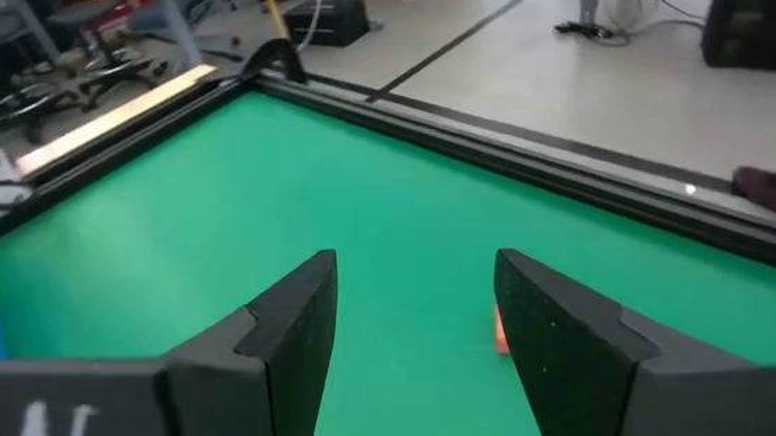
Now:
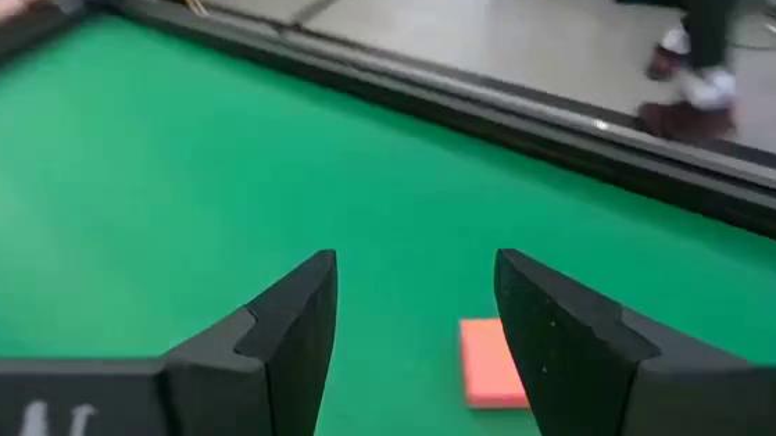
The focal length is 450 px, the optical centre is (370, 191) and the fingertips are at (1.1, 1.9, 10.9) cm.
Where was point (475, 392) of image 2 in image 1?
[501, 345]
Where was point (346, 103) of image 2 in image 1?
[427, 155]
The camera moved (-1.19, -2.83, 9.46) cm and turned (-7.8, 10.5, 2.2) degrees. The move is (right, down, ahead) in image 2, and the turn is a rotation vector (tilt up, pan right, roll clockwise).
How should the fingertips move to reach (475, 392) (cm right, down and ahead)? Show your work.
Same point in image 1: (501, 345)
Lens distortion: small
Without the rotation = (501, 345) rotated by (7.8, -10.5, -2.2) degrees = (416, 272)
Parallax in y = 272 − 392 = -120 px
Pixels from centre = 272 − 191 = 81 px
Depth = (focal length × move down − pixels from centre × move ahead) / parallax = (450 × (-2.83) − 81 × 9.46) / (-120) = (-1273.5 − 766.26) / (-120) = -2039.76 / (-120) = 17.0 cm
Right of the camera = (x − centre x) × depth / focal length = (475 − 370) × 17.0 / 450 = 4.0 cm
Down from the camera = (y − centre y) × depth / focal length = (392 − 191) × 17.0 / 450 = 7.6 cm
Offset = (right, down, depth) − fingertips = (4.0, 7.6, 17.0) − (1.1, 1.9, 10.9) = (2.9, 5.7, 6.1) cm
Between the fingers? no
